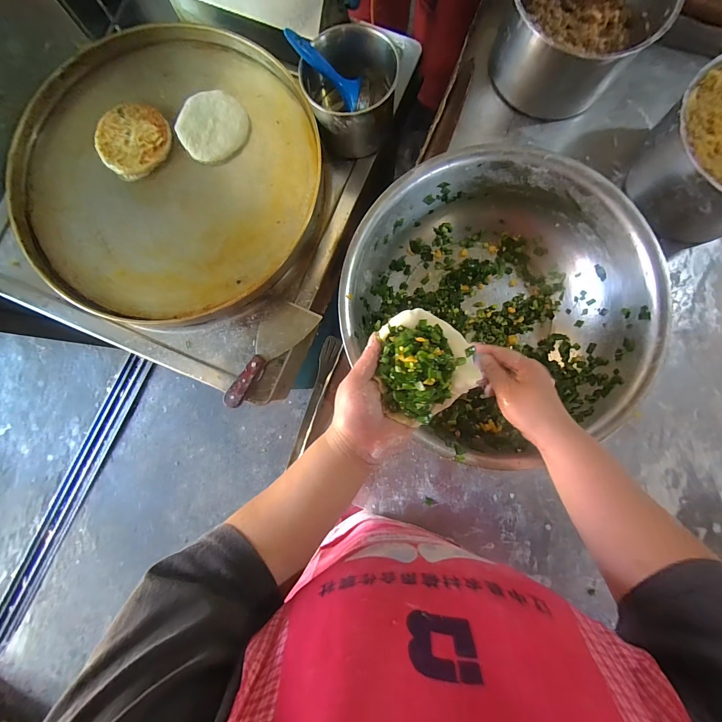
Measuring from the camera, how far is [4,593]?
1.199 metres

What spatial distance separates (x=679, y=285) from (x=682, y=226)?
8.5 cm

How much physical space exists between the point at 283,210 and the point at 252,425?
88.1cm

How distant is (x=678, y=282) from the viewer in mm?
508

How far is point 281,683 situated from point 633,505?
0.310 metres

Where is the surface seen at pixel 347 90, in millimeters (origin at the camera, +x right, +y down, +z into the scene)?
(-23, -451, 552)

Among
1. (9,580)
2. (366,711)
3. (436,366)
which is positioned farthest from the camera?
(9,580)

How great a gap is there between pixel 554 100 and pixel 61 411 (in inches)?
66.52

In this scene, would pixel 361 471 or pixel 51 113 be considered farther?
pixel 51 113

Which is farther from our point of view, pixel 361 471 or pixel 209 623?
pixel 361 471

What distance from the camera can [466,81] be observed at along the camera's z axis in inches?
19.84

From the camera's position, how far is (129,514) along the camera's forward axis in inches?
49.61

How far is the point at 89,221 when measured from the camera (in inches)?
22.85

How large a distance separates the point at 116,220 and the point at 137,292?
13.5 cm

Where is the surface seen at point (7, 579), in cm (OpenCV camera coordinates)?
(-123.1, 75.5, 120.3)

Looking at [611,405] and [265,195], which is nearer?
[611,405]

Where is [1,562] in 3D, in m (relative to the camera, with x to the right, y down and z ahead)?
(-1.256, 0.699, 1.205)

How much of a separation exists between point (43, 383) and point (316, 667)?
1578mm

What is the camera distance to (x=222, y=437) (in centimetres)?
124.5

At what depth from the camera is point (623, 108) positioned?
536 mm

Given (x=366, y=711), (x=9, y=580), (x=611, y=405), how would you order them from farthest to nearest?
(x=9, y=580) → (x=611, y=405) → (x=366, y=711)

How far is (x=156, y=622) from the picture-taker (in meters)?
0.249

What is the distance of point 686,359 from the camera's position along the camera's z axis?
0.505 m
